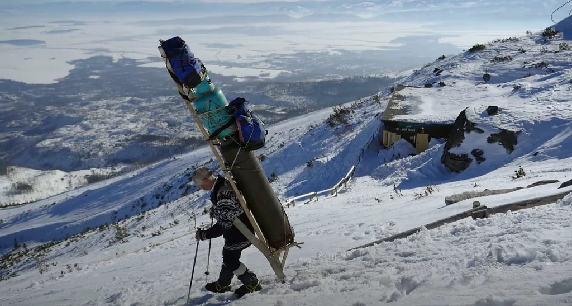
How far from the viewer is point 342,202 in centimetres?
1409

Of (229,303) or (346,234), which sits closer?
(229,303)

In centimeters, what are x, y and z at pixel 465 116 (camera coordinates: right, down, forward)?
(923, -187, 1947)

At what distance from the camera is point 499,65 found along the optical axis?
34.6m

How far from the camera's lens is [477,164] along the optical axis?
55.8 feet

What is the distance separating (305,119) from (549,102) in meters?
33.4

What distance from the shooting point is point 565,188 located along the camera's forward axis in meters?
6.91

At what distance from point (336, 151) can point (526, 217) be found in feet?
70.2

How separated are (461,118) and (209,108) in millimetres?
18299

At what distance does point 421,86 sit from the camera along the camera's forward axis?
34531 millimetres

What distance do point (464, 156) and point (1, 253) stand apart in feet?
113

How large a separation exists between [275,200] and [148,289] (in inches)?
110

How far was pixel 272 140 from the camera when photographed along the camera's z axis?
3978 cm

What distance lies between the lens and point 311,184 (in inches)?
929

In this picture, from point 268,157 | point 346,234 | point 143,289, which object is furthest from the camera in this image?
point 268,157

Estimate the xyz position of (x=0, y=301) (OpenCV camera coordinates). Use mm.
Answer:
(-5780, 3006, 7664)

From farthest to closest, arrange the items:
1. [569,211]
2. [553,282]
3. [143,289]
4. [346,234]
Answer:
1. [346,234]
2. [143,289]
3. [569,211]
4. [553,282]

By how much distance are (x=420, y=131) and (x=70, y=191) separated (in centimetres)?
4414

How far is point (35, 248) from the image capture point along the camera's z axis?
27.7 m

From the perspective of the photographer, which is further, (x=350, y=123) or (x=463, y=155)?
(x=350, y=123)

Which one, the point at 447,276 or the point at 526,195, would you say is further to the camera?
the point at 526,195

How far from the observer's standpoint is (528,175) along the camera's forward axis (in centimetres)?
1221

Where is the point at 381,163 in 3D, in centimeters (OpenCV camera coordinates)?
(573, 64, 2280)
